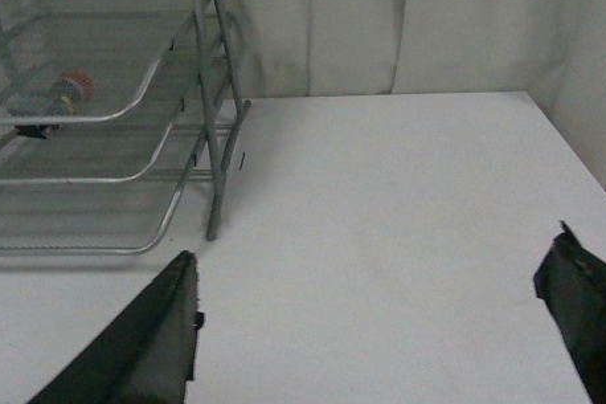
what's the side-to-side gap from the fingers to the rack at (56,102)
left 21.8 centimeters
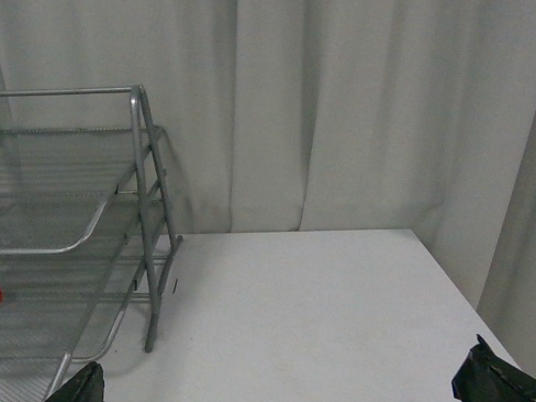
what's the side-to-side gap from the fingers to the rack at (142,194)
left 11.0 centimeters
